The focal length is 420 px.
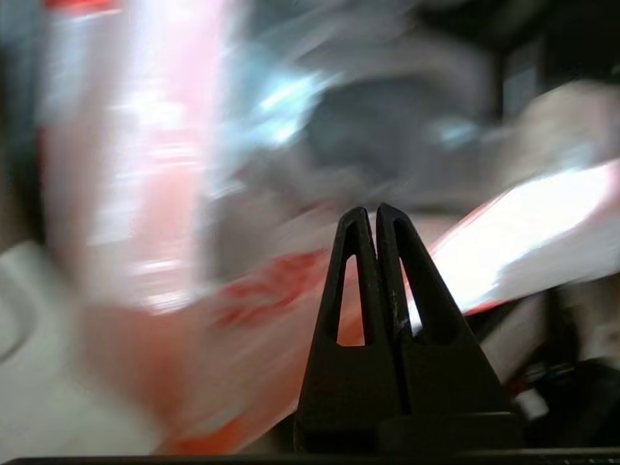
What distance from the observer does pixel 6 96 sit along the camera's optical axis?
34.4 cm

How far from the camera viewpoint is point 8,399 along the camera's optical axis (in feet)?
1.391

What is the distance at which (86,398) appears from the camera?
464 mm

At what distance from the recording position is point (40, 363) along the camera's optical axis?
0.425 metres

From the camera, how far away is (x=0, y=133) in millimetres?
350

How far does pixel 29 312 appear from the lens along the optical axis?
0.405 m

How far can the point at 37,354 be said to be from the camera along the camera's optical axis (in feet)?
1.382

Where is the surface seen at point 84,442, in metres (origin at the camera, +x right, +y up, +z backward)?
(-0.250, -0.234, -0.475)

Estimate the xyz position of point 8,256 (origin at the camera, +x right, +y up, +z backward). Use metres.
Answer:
(-0.265, -0.021, -0.381)

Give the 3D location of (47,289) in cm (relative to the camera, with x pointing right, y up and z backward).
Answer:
(-24.6, -5.3, -40.6)

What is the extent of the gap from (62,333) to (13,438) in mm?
124

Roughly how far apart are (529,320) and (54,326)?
46.8 centimetres

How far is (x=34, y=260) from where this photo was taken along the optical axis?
398mm

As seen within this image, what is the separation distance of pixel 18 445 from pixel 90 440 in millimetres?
66

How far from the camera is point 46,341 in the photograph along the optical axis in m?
0.421
